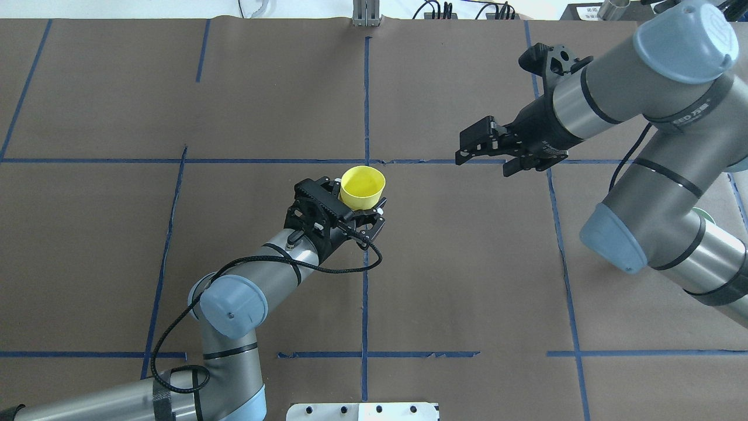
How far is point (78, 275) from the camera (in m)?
0.80
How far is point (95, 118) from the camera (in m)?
0.93
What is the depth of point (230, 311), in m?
0.48
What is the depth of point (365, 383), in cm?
73.8
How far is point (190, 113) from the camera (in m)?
0.94
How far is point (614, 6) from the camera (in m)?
1.07
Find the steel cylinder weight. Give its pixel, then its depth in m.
(609, 10), 1.077 m
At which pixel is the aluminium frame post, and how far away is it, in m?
(366, 13), 0.992 m
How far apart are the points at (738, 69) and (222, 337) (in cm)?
127.5
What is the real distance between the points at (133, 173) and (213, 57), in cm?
33.2
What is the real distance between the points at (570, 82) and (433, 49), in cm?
61.3
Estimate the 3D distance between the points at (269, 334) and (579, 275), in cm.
61.6
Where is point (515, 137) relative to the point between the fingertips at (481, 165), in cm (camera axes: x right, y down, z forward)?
1.6, -2.4, -10.5
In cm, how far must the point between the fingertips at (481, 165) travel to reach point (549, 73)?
17.7
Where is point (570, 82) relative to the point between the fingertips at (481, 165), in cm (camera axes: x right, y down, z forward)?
5.1, -7.3, -18.2
